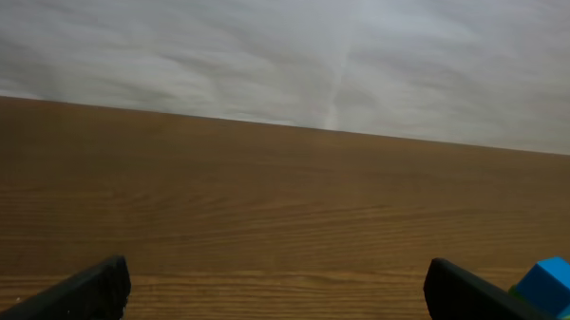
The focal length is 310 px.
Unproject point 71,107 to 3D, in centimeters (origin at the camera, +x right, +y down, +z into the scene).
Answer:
(-37.7, -9.2, 52.8)

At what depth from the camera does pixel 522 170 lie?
0.705 metres

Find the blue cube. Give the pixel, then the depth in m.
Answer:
(553, 286), 0.216 m

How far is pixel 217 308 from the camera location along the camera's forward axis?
0.875 feet

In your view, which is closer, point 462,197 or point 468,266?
point 468,266

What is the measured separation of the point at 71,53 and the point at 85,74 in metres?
0.038

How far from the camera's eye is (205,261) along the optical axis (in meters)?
0.308

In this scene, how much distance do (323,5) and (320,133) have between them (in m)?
0.243

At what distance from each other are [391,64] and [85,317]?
2.159 feet

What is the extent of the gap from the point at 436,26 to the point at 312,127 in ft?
1.018

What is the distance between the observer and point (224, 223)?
36.1 cm

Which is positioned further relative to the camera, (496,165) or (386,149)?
(496,165)

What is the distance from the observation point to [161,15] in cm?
51.0

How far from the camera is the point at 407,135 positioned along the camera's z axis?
28.81 inches

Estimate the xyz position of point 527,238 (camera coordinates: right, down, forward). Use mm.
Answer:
(363, 118, 468)

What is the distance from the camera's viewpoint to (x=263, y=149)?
544 mm

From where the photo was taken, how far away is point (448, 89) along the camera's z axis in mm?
686

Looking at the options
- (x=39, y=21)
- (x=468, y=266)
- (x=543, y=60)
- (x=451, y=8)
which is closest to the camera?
(x=468, y=266)
